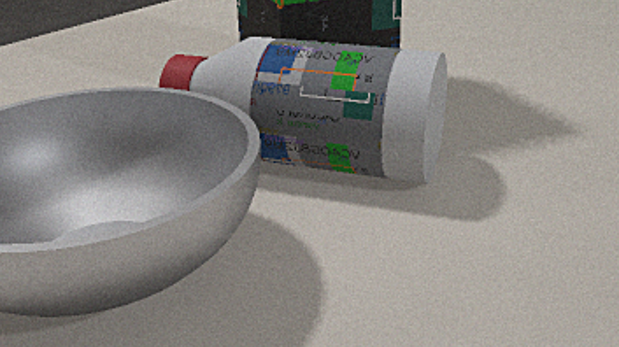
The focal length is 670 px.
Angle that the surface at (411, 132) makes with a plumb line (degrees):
10
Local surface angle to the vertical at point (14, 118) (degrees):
4
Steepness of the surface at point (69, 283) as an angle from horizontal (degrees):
78
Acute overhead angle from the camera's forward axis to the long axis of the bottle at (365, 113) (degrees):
70
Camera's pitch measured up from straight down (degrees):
62
